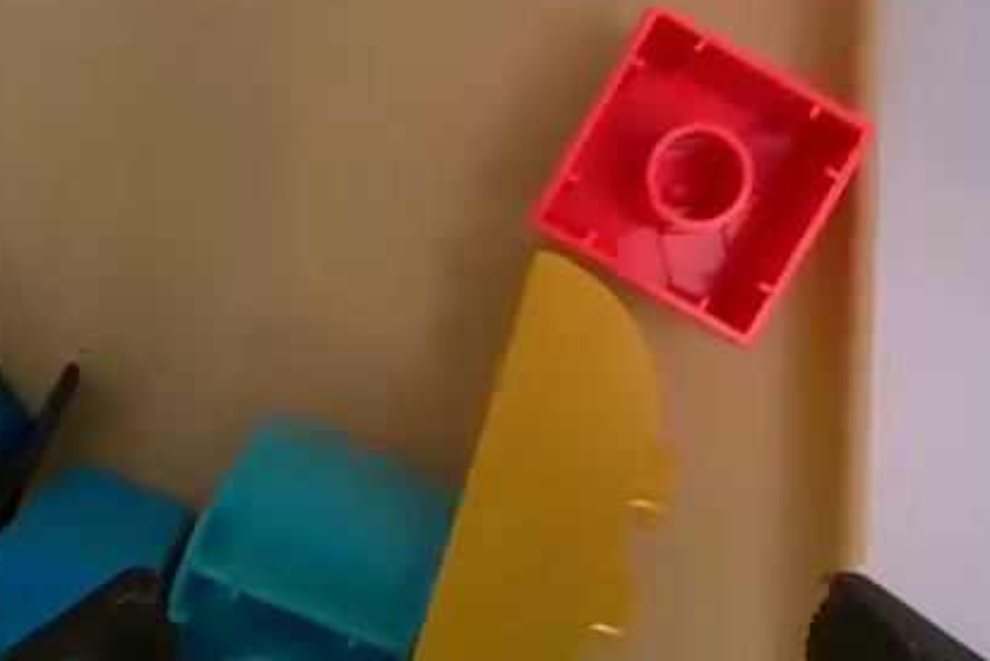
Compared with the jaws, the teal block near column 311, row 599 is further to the left in the image.
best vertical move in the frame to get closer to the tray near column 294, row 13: up
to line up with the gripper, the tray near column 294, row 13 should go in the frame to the right.
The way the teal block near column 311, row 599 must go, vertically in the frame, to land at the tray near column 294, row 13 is up.
